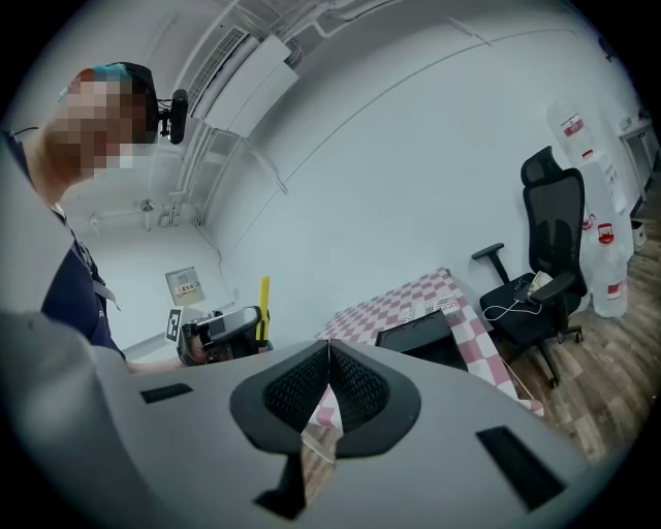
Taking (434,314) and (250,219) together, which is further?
(250,219)

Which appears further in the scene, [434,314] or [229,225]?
[229,225]

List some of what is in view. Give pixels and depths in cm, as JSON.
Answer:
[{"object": "black box", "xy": [418, 340], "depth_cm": 39.1}]

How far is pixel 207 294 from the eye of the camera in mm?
1897

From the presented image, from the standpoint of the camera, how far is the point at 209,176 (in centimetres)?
176.7

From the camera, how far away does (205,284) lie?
192.7cm

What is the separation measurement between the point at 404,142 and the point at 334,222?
0.823 m

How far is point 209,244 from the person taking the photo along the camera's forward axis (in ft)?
7.198

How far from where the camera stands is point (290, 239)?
4.938 ft

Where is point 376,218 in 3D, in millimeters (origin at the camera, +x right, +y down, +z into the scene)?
(341, -328, 1107)

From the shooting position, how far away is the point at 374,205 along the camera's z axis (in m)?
1.095

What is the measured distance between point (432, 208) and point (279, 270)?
1518 mm

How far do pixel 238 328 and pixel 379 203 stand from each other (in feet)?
3.746

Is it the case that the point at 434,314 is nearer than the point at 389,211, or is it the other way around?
the point at 434,314

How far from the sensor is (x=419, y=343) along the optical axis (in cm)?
37.5

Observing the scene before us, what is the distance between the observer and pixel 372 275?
3.947 ft

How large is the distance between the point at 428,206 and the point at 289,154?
52.54 inches

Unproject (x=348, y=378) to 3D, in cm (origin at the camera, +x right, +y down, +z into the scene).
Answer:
(1.1, 7.2, 8.3)
